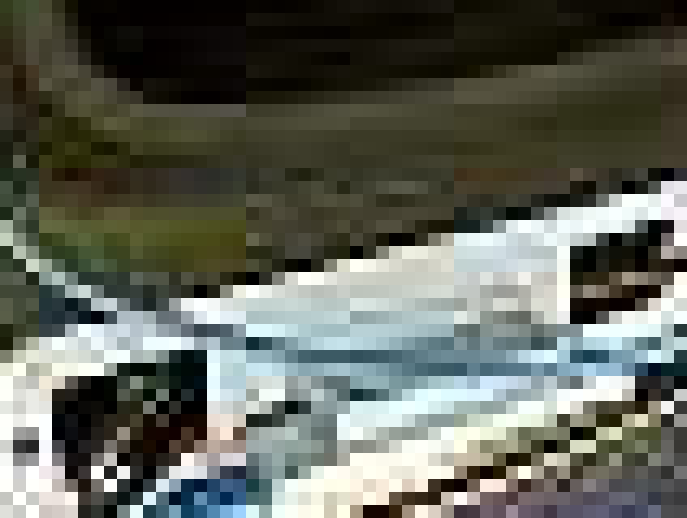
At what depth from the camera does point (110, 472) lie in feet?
0.890

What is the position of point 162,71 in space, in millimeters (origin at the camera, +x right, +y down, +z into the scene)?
(-40, -41, 251)

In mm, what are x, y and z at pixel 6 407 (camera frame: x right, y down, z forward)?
(-77, 34, 265)

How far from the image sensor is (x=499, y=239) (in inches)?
13.03

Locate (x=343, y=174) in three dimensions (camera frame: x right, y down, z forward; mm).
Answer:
(0, -21, 291)

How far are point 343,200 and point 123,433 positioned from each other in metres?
0.080

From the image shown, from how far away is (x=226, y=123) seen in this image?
244 millimetres

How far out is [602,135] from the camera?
337 millimetres

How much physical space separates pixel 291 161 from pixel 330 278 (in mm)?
38

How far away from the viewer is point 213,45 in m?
0.274

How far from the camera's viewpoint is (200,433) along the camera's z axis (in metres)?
0.292

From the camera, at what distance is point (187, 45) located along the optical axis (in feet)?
0.888

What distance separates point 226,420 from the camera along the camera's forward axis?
29.6cm

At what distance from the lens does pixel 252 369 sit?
0.971ft
